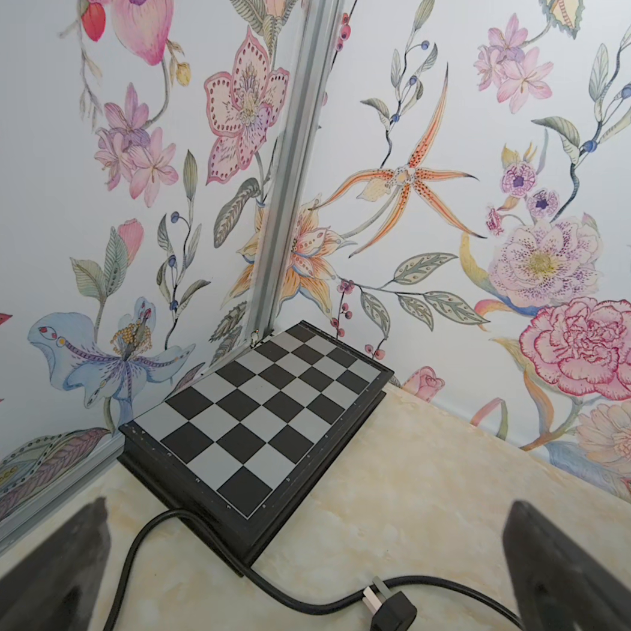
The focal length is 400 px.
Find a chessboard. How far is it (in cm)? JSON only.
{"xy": [232, 450], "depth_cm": 37.4}
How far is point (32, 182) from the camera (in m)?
0.281
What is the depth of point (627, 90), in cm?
41.8
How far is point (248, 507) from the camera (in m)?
0.328
